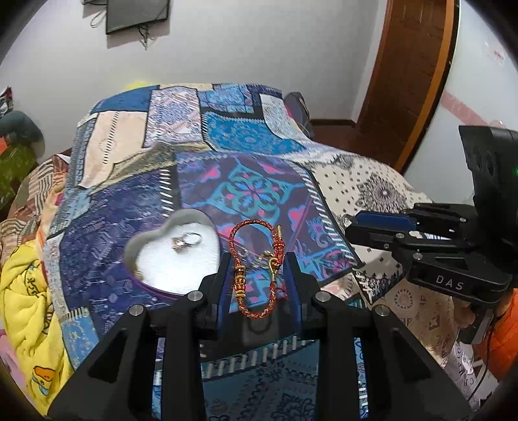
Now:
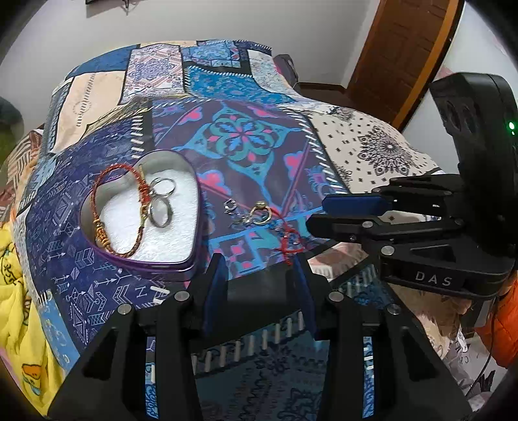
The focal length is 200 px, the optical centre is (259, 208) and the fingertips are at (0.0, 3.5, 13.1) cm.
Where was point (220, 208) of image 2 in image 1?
[235, 255]
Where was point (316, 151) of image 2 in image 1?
[317, 203]
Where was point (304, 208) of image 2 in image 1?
[303, 255]
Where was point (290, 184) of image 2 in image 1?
[292, 235]
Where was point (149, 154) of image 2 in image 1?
[178, 211]
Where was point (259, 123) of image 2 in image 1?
[268, 181]
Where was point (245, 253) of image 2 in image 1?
[253, 290]
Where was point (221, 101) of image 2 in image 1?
[236, 158]
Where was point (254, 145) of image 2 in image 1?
[263, 202]
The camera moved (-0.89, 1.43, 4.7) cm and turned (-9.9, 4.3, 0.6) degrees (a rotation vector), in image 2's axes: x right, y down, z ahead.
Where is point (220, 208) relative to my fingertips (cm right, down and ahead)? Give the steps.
Match in image 1: (235, 255)
Lens distortion: too large to triangulate
Estimated depth ≈ 16.9 cm
Right of the camera = (x − centre x) × depth ÷ focal length = (220 − 259) × 16.9 ÷ 200 = -3.3 cm
Down from the camera = (y − centre y) × depth ÷ focal length = (208 − 208) × 16.9 ÷ 200 = 0.0 cm
From the fingertips = (right, down, depth) − fingertips = (-3.3, 0.0, 16.9) − (0.0, 3.5, 13.1) = (-3.3, -3.5, 3.8) cm
Between the fingers? no
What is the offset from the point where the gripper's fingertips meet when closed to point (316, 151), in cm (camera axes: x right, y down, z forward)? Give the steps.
Match in image 1: (317, 203)
Lens distortion: too large to triangulate
Estimated depth ≈ 23.1 cm
Right of the camera ≈ 6.9 cm
Down from the camera ≈ -7.0 cm
From the fingertips = (right, down, depth) − fingertips = (6.9, -7.0, 23.1) − (0.0, 3.5, 13.1) = (6.9, -10.5, 10.0) cm
Between the fingers? no
